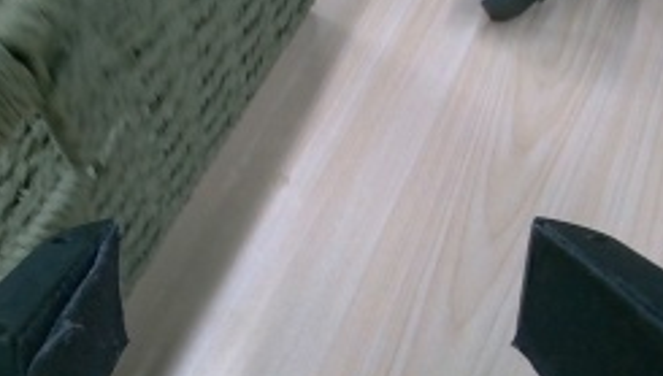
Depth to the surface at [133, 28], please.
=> 4.9 in
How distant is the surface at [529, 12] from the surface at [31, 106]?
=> 9.7 in
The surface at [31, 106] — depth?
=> 3.9 in
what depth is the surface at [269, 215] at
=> 8.4 in
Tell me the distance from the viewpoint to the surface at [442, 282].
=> 8.4 in
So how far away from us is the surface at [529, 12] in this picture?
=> 11.3 in
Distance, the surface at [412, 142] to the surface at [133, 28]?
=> 5.5 in
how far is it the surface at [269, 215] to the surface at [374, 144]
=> 2.1 in
